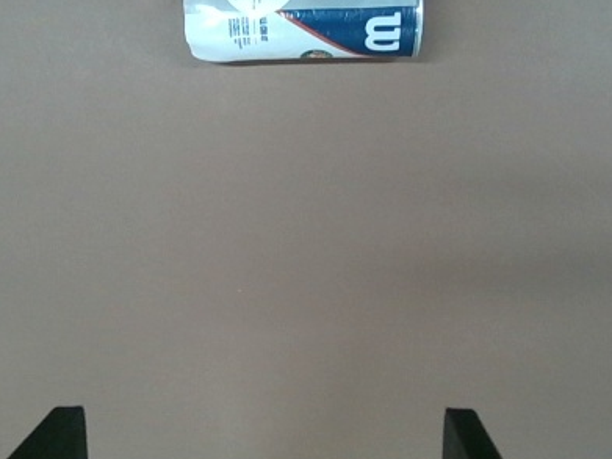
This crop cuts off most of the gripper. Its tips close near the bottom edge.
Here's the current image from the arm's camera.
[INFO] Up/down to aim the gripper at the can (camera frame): Up.
